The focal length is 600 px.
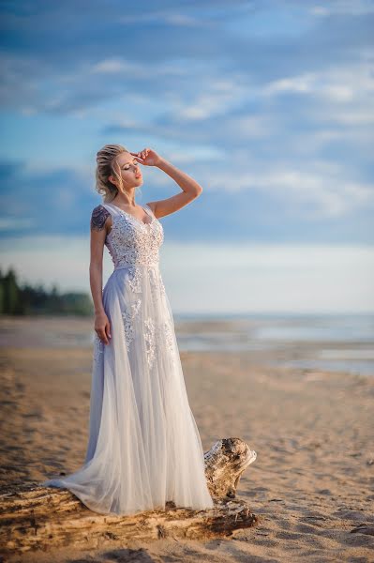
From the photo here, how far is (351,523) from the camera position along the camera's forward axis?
214 inches

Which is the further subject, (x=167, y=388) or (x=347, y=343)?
(x=347, y=343)

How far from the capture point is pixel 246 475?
752 centimetres

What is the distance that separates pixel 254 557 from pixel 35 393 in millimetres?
9206

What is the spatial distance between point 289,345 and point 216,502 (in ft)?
78.7

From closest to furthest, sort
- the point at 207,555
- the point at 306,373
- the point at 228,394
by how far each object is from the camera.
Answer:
the point at 207,555
the point at 228,394
the point at 306,373

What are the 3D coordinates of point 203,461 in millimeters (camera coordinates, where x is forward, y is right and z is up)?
(5172, 147, -1559)

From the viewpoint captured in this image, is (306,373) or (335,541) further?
(306,373)

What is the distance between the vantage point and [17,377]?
14.8 m

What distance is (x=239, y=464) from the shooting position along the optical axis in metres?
5.60

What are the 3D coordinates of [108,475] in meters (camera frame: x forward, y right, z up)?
(4.50, -0.59, -1.46)

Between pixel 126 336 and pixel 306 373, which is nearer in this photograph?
pixel 126 336

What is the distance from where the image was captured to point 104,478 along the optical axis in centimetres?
449

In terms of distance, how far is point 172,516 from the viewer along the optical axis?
459cm

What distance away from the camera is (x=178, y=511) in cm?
464

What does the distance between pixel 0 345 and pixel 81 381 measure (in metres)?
9.58

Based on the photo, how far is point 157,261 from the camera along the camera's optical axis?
4.89 meters

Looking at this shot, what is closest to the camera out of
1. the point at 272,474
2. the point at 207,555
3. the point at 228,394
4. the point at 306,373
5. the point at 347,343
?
the point at 207,555

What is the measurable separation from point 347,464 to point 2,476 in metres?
4.44

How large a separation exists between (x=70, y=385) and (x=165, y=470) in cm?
998

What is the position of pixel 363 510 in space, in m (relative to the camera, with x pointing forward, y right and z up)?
(5.83, 1.73, -2.24)

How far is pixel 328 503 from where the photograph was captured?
6.19 metres

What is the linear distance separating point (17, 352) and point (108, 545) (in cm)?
1746
